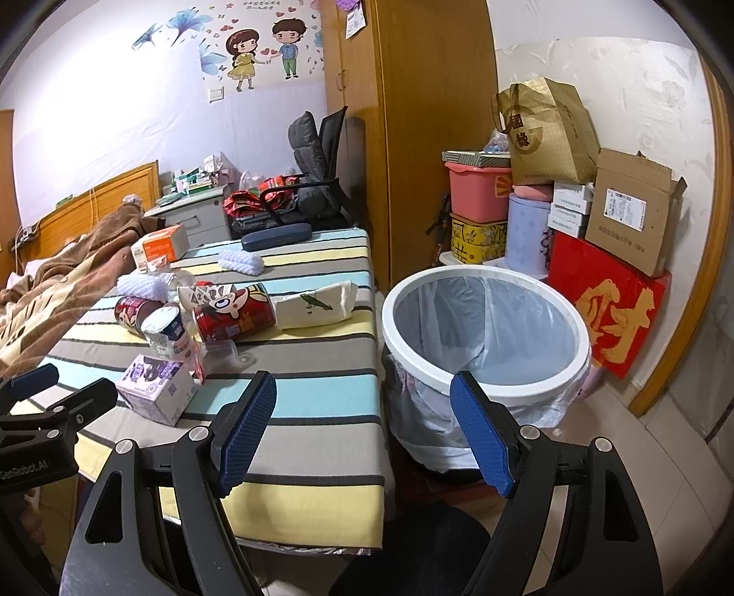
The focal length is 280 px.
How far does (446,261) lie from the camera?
1.05m

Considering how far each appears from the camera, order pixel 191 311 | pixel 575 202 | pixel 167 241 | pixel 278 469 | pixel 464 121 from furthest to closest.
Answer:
pixel 464 121, pixel 575 202, pixel 167 241, pixel 191 311, pixel 278 469

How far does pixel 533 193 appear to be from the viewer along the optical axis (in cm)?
70.9

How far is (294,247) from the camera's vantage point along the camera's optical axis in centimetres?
52.8

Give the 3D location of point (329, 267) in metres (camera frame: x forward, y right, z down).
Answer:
(0.431, -0.047, -0.056)

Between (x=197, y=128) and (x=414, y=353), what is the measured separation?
169.6 cm

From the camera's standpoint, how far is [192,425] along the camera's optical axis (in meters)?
0.19

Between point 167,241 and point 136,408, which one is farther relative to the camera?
point 167,241

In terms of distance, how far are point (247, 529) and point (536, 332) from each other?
38.4cm

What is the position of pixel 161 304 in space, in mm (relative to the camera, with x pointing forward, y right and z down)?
(302, -258, 0)

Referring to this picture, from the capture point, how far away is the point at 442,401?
0.741 ft

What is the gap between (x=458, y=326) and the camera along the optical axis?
41.5 cm

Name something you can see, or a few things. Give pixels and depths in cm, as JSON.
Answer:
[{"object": "round white bin", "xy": [486, 325], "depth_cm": 39.8}]

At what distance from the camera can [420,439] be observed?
0.26 m

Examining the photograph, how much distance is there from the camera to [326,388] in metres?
0.23

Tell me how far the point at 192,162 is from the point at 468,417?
174.8 cm

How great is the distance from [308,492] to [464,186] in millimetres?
975

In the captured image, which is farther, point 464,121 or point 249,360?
point 464,121
